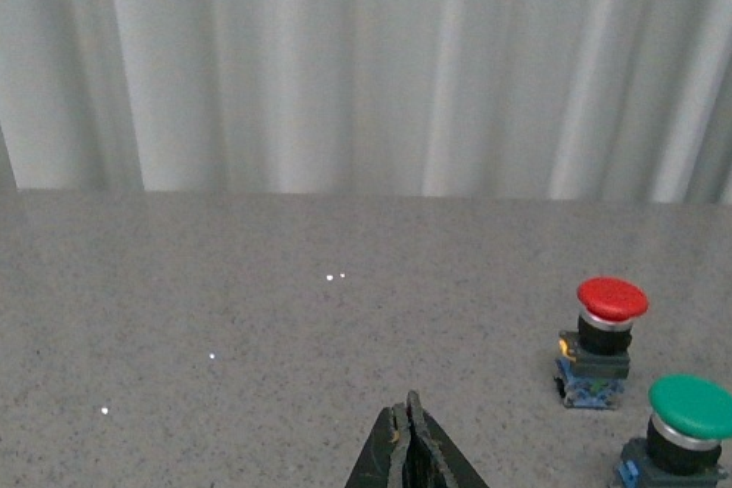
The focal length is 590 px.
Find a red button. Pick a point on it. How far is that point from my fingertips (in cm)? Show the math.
Where the fingertips would meet: pixel (391, 418), depth ≈ 10.2 cm
Red button: pixel (613, 300), depth ≈ 32.4 cm
Forward = object depth − fingertip depth = 32.4 − 10.2 = 22.2 cm
Right of the fingertips ≈ 14.3 cm
Down from the fingertips ≈ -1.8 cm
Distance = √(forward² + right² + down²) = √(22.2² + 14.3² + (-1.8)²) = 26.5 cm
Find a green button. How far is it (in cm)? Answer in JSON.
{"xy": [691, 404], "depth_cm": 24.8}
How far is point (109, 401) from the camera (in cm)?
36.1
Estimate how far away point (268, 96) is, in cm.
62.6
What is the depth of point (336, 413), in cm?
35.4
